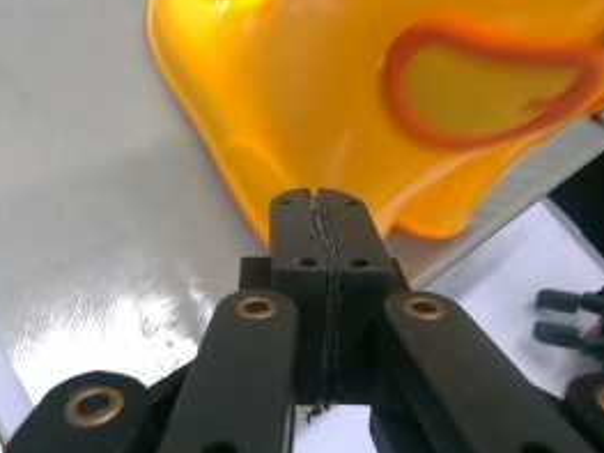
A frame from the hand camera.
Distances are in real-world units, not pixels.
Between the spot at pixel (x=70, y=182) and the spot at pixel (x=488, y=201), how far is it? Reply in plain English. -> approx 23.3 cm
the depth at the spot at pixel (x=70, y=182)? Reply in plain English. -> I'd say 22.1 cm.
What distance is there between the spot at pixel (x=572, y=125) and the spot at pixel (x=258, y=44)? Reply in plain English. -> Just about 27.4 cm.
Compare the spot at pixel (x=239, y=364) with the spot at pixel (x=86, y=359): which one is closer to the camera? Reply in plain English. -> The closer one is the spot at pixel (x=239, y=364).
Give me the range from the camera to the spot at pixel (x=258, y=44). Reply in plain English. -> Looks like 22.6 cm.
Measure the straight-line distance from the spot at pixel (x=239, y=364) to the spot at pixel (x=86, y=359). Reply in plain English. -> Around 14.8 cm.
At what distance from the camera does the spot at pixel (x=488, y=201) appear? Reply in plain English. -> Maybe 30.6 cm.
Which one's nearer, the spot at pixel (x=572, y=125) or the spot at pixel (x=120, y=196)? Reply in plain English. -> The spot at pixel (x=120, y=196) is nearer.
